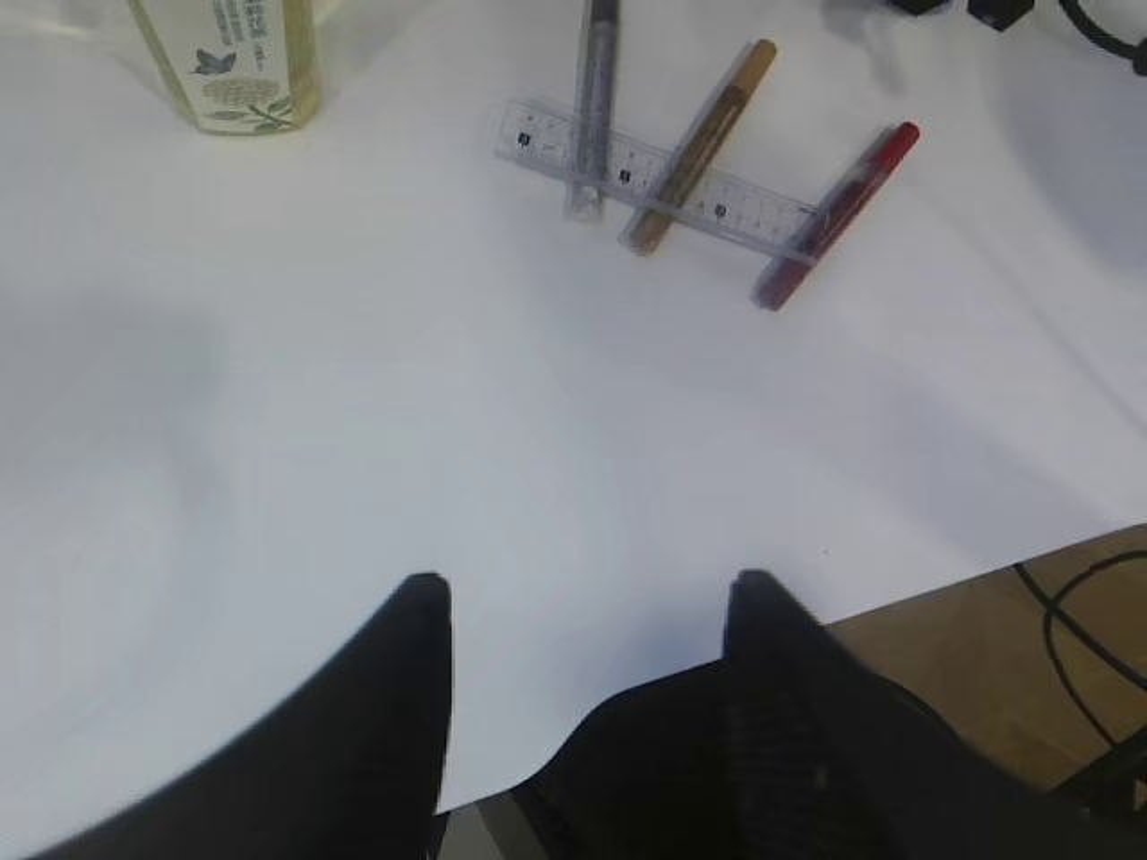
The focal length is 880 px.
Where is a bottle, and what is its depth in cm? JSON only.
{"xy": [237, 61], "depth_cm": 32.0}
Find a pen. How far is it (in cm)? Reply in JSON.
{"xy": [893, 144], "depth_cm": 45.9}
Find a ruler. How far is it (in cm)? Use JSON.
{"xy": [726, 206], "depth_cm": 43.4}
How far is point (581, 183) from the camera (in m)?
0.416
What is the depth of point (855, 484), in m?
0.446
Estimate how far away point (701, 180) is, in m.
0.434
